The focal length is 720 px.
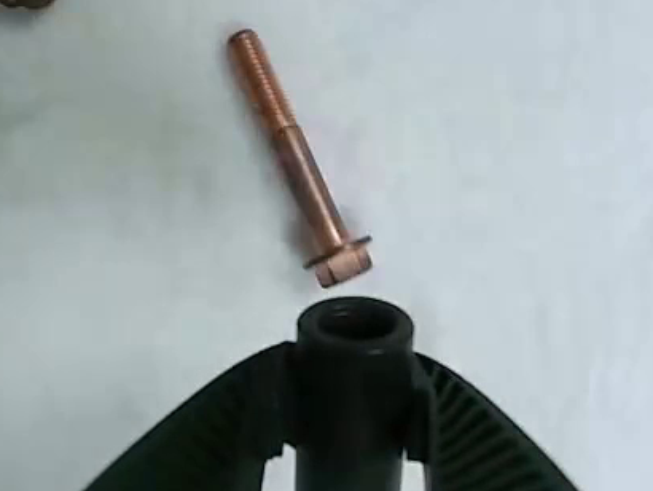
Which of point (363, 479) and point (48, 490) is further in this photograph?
point (48, 490)

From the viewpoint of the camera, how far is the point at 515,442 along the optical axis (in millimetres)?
105

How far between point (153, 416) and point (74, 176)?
7.0cm

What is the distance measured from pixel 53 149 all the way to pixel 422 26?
10.6cm

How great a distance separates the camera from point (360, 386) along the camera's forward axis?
0.118m

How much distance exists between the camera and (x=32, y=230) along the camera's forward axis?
0.663ft

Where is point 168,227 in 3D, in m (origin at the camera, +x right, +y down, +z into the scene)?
(-0.044, -0.005, 0.202)

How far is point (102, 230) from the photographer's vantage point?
0.663ft

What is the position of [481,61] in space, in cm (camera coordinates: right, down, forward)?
(4.4, -5.2, 20.1)

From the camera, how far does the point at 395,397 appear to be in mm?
121

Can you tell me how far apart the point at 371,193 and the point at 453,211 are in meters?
0.024

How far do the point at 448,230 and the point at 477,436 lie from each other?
101 millimetres

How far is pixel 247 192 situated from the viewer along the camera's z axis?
0.202 m

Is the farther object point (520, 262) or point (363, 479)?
point (520, 262)

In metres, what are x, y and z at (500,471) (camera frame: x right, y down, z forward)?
(0.024, 0.032, 0.098)

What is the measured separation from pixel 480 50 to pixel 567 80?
0.026 meters

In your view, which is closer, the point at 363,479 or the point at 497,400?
the point at 363,479

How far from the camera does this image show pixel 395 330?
0.407 feet

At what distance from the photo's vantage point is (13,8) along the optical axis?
200 mm

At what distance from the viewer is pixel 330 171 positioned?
7.91 inches

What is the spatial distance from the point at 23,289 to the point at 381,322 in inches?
4.61
